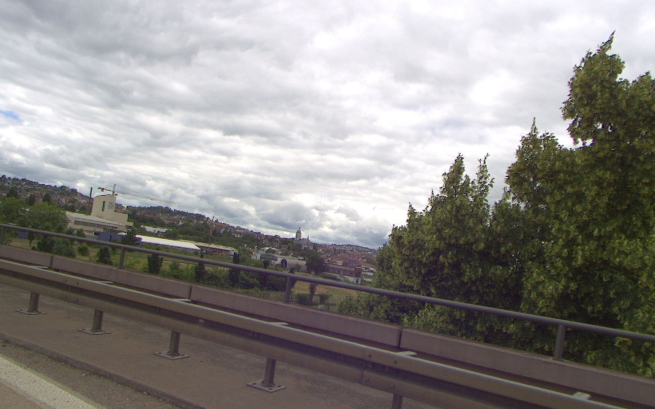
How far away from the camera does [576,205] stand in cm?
801

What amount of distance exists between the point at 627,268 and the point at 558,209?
4.21ft

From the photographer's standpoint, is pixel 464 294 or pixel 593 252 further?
pixel 464 294

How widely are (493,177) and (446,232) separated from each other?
157cm

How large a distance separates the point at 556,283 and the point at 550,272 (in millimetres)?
779

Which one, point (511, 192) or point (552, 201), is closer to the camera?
point (552, 201)

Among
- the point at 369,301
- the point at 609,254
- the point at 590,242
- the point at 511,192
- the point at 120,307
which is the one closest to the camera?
the point at 120,307

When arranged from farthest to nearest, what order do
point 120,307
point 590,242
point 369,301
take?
point 369,301 → point 590,242 → point 120,307

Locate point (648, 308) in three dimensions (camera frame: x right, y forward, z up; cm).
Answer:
(408, 616, -128)

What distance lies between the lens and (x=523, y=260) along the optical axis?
334 inches

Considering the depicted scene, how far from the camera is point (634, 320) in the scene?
21.1 ft

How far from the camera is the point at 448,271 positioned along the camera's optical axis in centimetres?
821

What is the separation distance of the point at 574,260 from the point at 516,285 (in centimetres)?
126

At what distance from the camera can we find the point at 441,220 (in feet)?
26.4

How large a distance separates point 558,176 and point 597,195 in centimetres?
82

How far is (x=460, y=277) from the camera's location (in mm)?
8236

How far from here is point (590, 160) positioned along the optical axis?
7.83m

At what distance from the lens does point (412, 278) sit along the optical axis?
362 inches

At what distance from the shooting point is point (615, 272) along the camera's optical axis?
280 inches

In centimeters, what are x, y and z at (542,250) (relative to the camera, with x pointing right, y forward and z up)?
(353, 807, -73)

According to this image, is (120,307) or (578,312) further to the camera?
(578,312)

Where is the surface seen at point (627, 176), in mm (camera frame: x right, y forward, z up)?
(4543, 7532, 399)

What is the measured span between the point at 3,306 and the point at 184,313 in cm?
368
